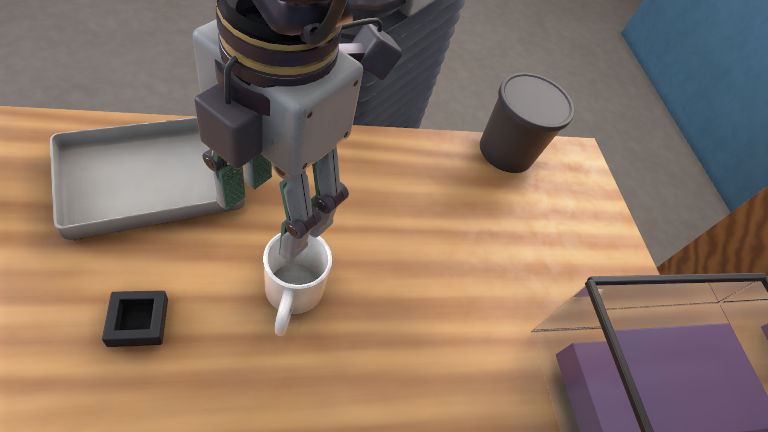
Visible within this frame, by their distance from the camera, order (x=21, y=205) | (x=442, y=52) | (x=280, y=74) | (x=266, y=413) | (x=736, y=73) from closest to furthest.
(x=280, y=74)
(x=266, y=413)
(x=21, y=205)
(x=442, y=52)
(x=736, y=73)

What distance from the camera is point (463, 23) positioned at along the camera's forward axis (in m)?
2.550

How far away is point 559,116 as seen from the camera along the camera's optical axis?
2.196ft

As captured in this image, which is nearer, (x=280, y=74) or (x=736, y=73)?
(x=280, y=74)

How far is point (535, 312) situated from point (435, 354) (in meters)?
0.147

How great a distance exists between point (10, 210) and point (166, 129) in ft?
0.636

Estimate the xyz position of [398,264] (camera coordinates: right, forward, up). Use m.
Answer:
(0.018, 0.613, -0.060)

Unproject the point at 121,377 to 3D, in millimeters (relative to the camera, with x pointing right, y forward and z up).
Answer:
(-255, 479, -157)

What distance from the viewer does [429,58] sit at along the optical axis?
3.631 feet

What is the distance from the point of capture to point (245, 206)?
2.021ft

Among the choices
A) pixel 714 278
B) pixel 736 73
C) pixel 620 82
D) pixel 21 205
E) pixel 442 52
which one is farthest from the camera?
pixel 620 82

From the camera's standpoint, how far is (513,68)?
7.928 feet

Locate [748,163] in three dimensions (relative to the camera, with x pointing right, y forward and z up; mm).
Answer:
(1525, 2063, 220)

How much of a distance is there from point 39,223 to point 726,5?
8.728ft

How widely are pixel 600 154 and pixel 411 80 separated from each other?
46.4cm

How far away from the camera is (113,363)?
48.4cm

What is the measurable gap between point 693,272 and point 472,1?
2036 mm

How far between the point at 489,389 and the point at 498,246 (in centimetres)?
19.3

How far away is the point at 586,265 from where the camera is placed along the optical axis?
67.3cm

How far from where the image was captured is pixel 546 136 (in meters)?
0.674

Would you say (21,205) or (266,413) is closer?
(266,413)

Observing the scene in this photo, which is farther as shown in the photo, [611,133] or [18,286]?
[611,133]

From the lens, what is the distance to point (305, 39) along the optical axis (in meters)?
0.230
